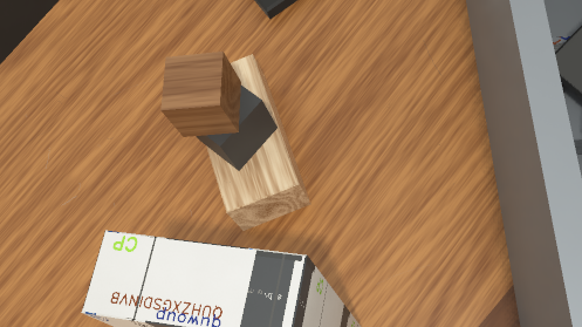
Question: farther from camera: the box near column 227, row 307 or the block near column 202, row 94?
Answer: block

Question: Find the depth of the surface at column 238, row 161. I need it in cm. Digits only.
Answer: 50.7

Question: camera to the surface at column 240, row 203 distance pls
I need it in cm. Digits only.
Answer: 50.5

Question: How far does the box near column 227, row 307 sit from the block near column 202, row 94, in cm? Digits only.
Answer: 16.2

